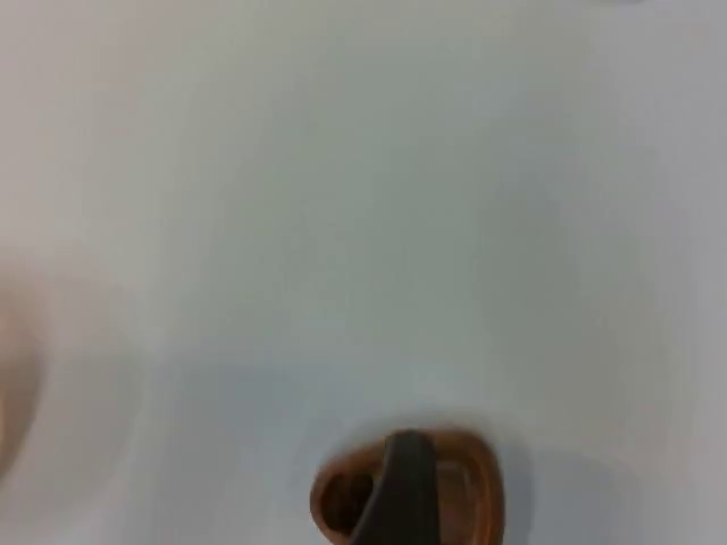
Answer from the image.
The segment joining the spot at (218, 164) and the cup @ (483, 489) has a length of 23.6cm.
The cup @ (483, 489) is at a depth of 33.6cm.
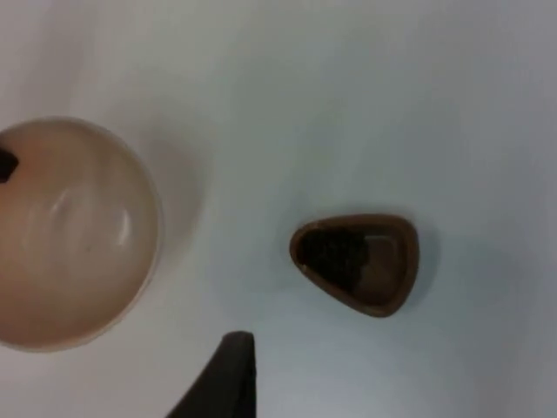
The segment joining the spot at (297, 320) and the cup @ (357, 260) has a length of 6.6cm.
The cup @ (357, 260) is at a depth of 39.7cm.
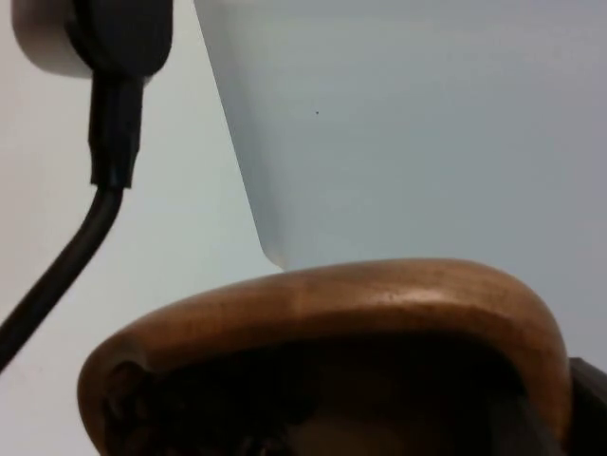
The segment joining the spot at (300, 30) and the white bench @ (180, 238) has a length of 19.4cm.
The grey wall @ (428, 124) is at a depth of 45.5cm.
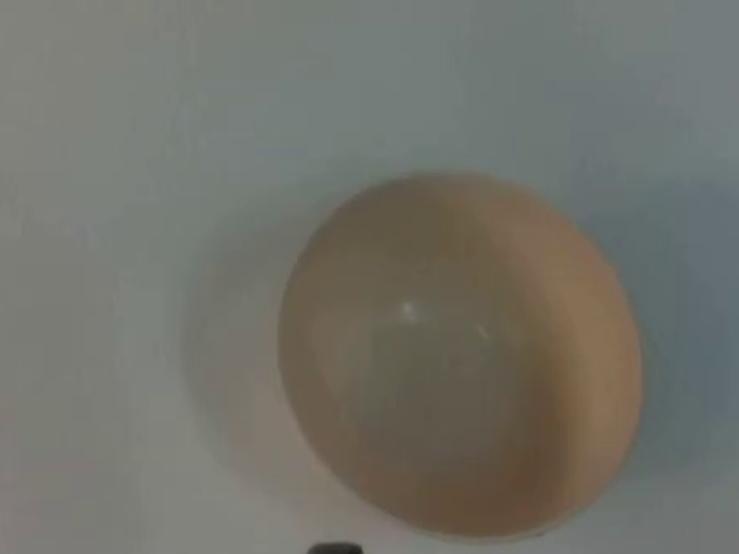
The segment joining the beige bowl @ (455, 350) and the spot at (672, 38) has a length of 23.6cm.
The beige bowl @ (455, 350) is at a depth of 44.6cm.
